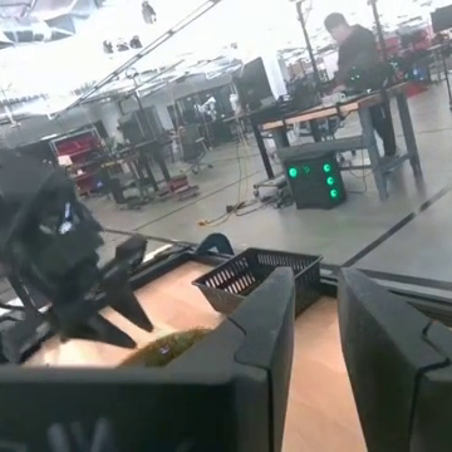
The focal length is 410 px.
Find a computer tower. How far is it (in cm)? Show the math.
Location: (310, 165)
Edges: (306, 151), (323, 207)
Size in pixels = √((323 - 306)² + (207 - 151)²) = 59 px
True size ≈ 56.1 cm
Depth = focal length × true size / size in pixels = 410 × 56.1 / 59 = 389.8 cm
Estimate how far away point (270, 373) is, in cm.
6.3
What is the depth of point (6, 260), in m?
0.419
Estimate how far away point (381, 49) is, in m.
3.737
